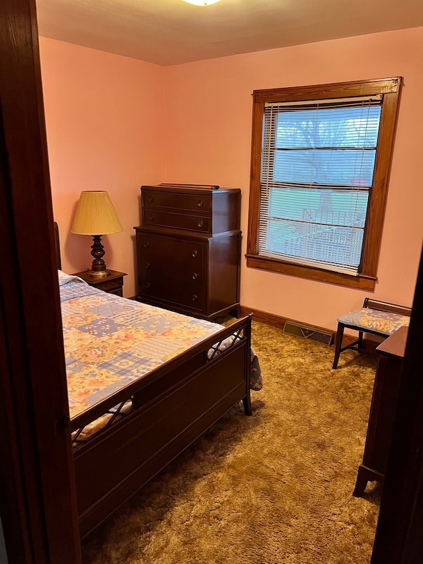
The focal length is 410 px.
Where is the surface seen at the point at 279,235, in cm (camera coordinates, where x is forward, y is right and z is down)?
(391, 66, -45)

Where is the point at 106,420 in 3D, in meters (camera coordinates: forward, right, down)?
(1.67, -0.43, 0.57)

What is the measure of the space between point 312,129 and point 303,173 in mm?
367

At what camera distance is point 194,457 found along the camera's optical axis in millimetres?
2238

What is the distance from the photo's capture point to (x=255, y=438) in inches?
95.0

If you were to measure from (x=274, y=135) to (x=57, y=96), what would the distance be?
6.35 ft

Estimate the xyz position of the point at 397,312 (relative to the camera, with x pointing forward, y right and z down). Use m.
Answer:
(3.24, 1.48, 0.24)

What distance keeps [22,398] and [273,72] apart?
356cm

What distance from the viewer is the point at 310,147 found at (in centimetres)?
353

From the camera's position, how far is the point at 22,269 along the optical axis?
2.64 feet

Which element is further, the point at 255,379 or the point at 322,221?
the point at 322,221

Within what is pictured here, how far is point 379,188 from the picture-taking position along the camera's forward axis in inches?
126

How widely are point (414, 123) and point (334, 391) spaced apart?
203 cm

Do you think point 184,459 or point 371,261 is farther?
point 371,261

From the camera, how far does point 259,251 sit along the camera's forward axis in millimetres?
4078

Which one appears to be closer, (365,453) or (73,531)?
(73,531)

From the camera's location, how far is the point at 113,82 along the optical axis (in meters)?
3.89

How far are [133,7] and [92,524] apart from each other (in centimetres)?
285

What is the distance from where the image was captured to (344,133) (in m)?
3.32

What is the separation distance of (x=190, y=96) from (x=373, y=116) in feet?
6.26

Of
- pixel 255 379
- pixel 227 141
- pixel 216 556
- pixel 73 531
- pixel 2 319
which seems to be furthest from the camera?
pixel 227 141

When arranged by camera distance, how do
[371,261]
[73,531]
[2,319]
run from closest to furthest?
1. [2,319]
2. [73,531]
3. [371,261]

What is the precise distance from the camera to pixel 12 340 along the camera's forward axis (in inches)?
32.3
